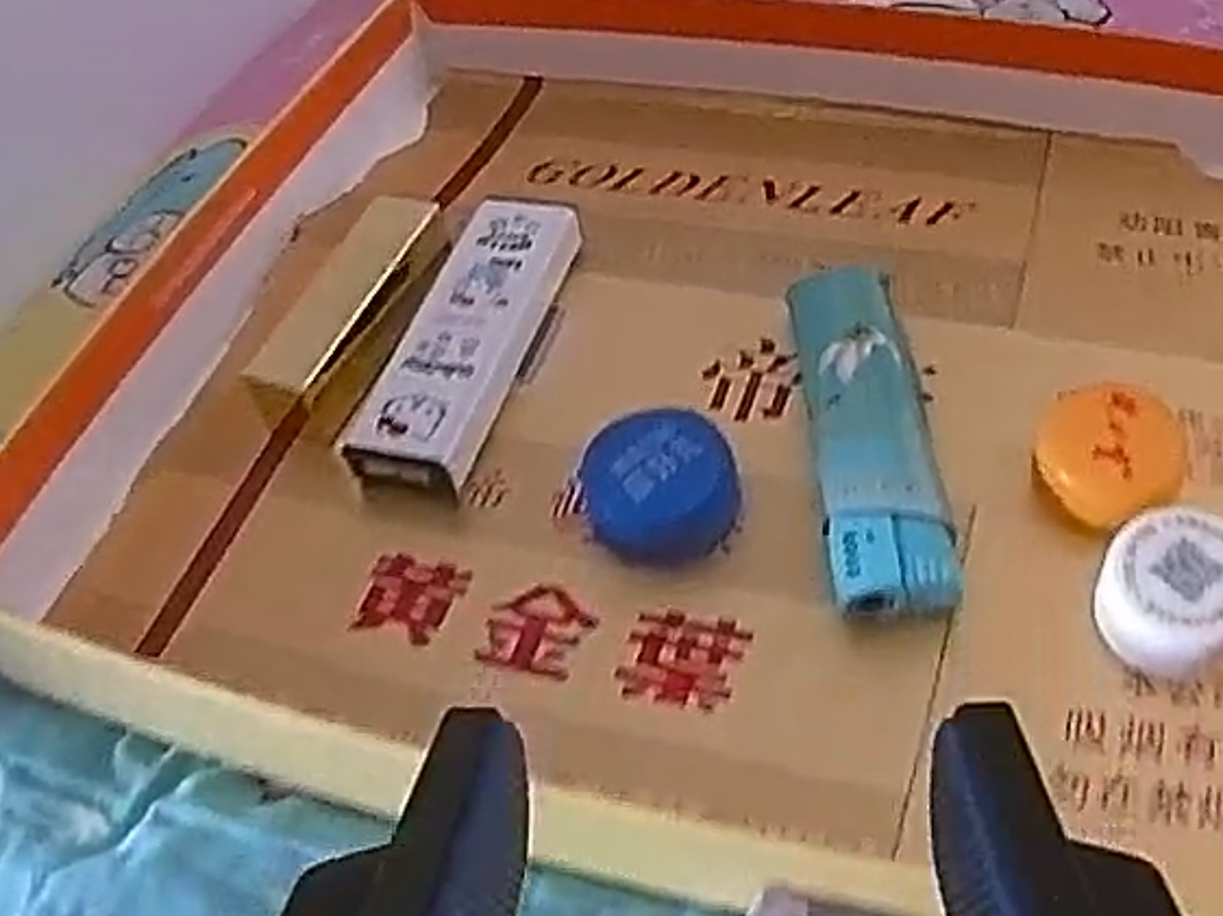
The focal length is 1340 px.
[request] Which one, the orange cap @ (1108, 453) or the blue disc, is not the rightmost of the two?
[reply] the blue disc
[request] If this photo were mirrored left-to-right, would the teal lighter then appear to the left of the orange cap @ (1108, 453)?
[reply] no
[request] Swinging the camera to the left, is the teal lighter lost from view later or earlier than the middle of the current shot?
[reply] earlier
